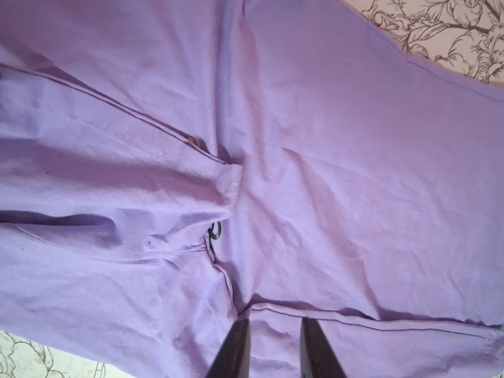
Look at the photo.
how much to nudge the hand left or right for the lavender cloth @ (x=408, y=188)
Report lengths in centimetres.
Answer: 12.7 centimetres right.
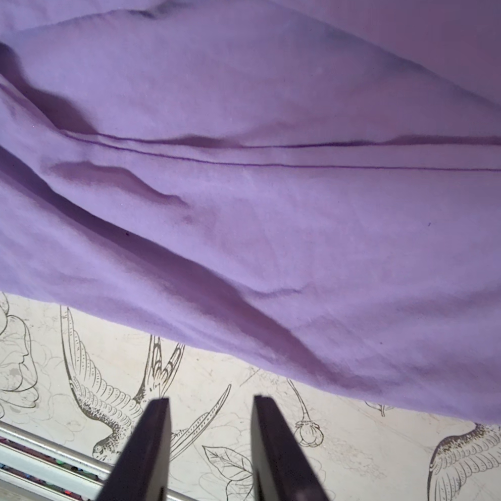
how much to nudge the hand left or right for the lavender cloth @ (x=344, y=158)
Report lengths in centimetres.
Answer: 6.3 centimetres right.
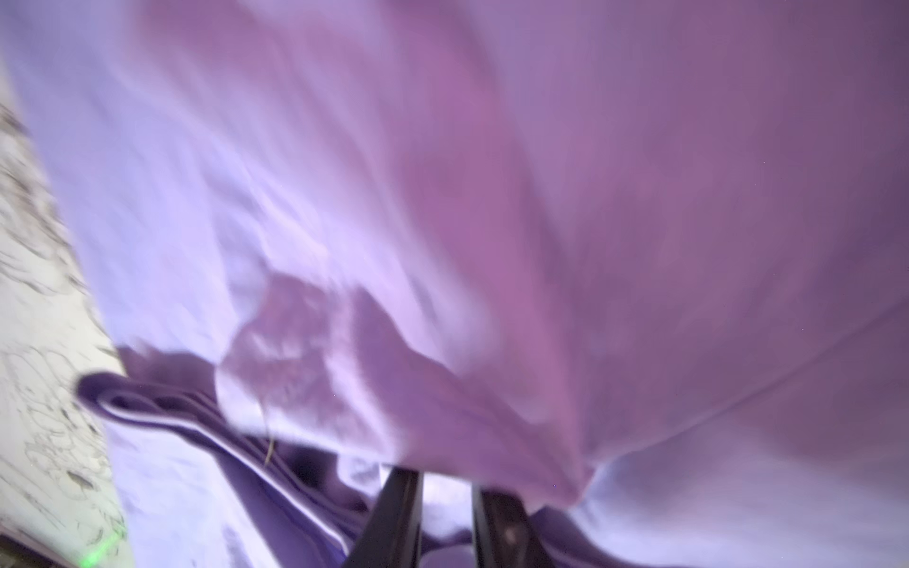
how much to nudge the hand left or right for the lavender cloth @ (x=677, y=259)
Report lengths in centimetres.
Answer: 5.2 centimetres right.
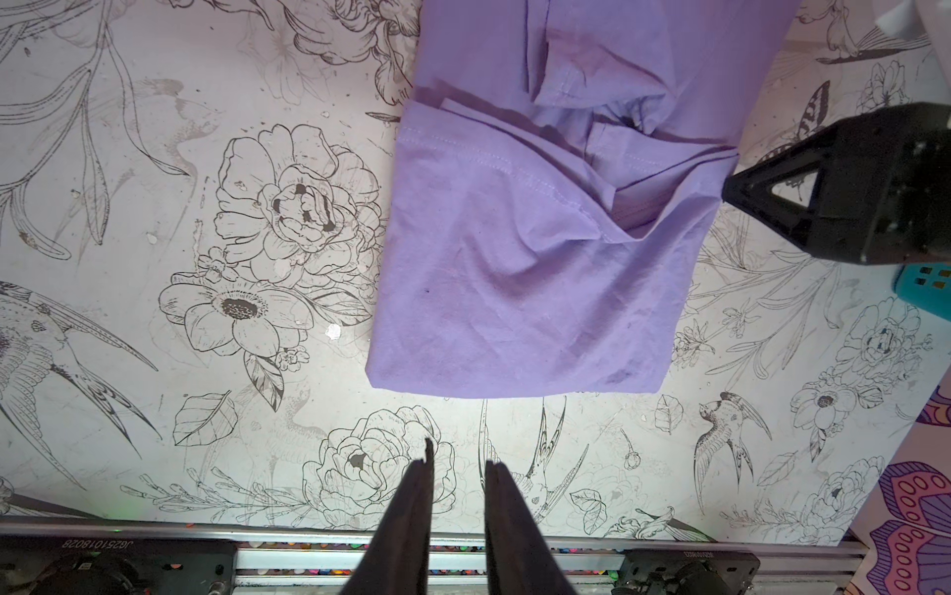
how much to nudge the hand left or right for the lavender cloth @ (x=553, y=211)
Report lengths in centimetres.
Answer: 6.5 centimetres right.
